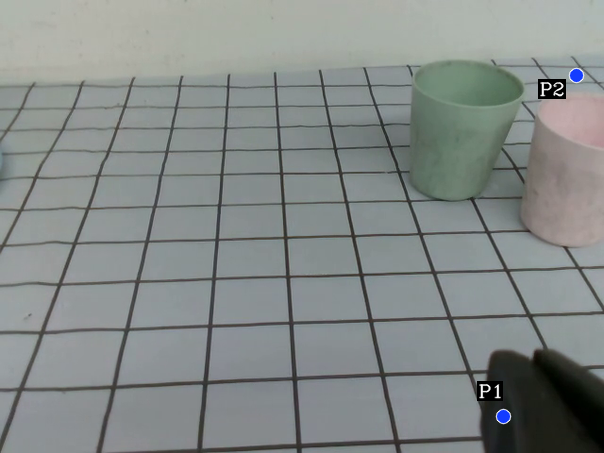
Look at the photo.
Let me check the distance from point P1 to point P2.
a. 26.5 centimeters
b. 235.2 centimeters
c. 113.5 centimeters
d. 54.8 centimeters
d. 54.8 centimeters

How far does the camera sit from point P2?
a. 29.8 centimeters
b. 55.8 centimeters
b. 55.8 centimeters

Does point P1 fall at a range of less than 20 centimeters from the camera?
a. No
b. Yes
b. Yes

